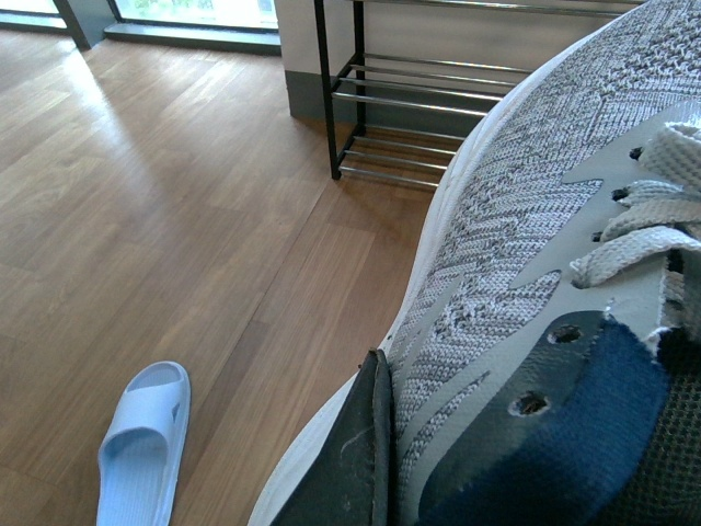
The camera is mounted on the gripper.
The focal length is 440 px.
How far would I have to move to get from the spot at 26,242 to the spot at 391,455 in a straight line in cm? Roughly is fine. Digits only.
102

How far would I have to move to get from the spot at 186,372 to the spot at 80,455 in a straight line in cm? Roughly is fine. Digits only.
16

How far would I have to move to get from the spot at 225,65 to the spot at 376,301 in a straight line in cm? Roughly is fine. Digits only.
102

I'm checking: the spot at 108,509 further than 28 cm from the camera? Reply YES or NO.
YES

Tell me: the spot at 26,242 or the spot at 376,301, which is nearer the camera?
spot at 376,301

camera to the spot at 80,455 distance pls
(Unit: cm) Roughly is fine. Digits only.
57

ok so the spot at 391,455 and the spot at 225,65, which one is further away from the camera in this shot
spot at 225,65

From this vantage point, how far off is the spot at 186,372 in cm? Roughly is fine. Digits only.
64

